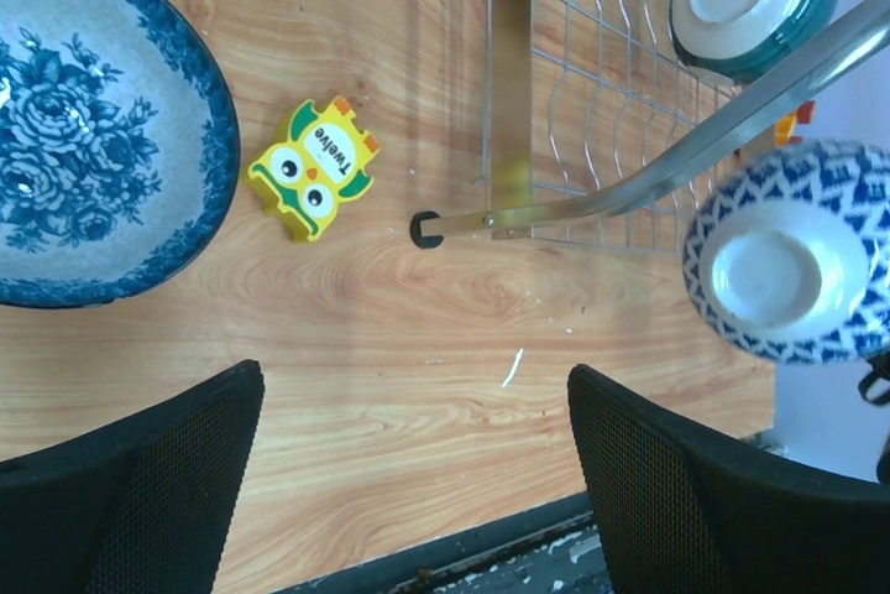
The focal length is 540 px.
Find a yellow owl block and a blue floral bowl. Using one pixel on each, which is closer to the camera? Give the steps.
Yellow owl block: at (308, 176), depth ≈ 26.6 cm
Blue floral bowl: at (807, 240), depth ≈ 23.3 cm
Compare the depths: 23.3 < 26.6
Closer: blue floral bowl
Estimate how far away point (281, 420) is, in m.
0.280
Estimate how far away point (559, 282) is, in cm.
42.4
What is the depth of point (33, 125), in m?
0.202
